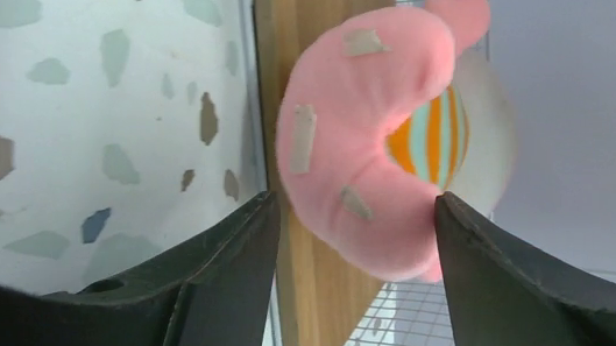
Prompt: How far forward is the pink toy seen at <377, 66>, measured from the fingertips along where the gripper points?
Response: about 3.4 cm

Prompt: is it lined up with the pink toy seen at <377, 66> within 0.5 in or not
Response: no

